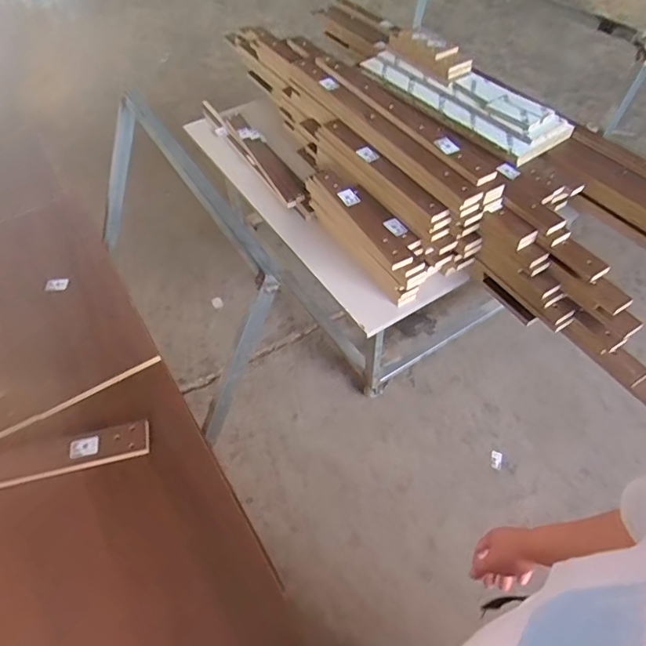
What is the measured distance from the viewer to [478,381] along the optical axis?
1.823 metres

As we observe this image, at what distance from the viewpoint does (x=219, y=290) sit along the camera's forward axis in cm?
212.5

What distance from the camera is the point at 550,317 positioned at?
117.2 cm

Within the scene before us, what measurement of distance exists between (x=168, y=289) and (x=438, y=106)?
1.307m

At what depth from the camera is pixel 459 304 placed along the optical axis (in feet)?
6.597

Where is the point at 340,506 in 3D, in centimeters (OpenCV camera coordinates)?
(5.8, 60.2, 156.9)

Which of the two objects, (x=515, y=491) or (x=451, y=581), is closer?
(x=451, y=581)

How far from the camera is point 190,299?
6.986 ft

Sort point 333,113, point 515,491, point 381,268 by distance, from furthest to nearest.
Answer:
point 515,491
point 333,113
point 381,268

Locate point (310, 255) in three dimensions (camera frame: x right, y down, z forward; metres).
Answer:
(-0.034, -0.188, 1.348)

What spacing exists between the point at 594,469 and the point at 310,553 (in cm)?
102.7

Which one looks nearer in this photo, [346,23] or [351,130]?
[351,130]

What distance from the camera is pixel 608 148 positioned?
142.5cm

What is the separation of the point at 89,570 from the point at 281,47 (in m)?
1.568

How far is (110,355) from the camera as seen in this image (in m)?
1.250

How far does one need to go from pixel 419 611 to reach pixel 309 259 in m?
1.069

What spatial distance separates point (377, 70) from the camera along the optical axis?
1573 mm

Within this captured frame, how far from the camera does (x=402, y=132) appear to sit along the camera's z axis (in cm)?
125.7

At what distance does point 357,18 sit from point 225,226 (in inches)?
46.59

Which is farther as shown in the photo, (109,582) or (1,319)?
(1,319)

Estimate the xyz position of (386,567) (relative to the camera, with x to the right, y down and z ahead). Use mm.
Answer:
(196, 748, 1468)

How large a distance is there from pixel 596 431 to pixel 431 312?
74.3cm

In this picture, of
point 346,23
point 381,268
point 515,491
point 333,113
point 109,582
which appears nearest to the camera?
point 109,582
